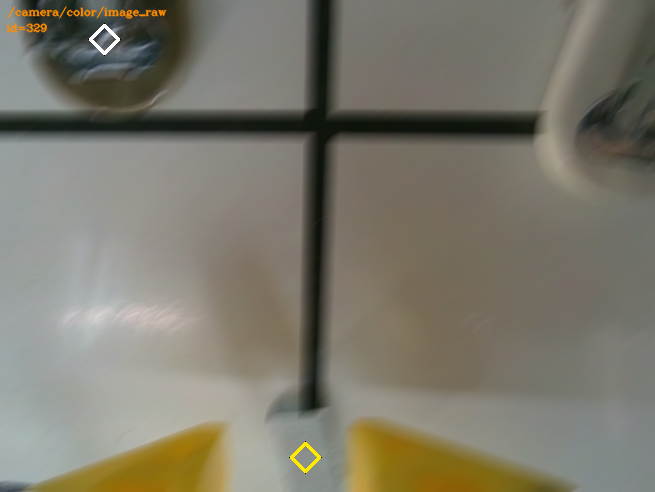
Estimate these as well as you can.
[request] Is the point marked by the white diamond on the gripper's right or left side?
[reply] Left.
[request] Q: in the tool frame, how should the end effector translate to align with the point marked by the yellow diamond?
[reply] 0.5 cm to the right, 1.9 cm down.
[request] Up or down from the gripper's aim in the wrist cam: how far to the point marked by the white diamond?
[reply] 7.3 cm up.
